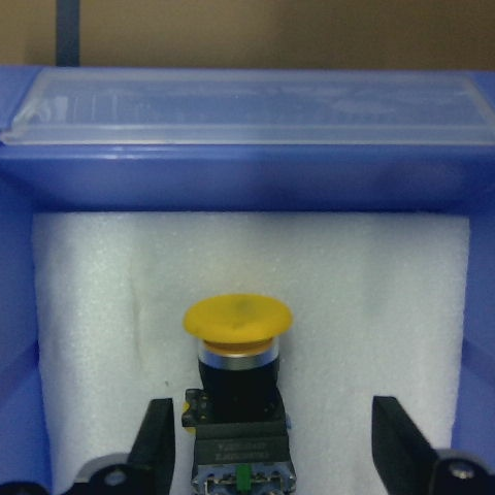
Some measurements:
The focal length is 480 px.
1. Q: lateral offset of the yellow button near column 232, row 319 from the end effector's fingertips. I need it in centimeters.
1.3 centimeters left
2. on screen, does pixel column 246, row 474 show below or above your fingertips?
below
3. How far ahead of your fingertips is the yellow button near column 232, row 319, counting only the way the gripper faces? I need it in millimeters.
~7 millimeters
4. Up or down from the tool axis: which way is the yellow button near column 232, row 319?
up
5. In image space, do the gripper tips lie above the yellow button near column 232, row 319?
no
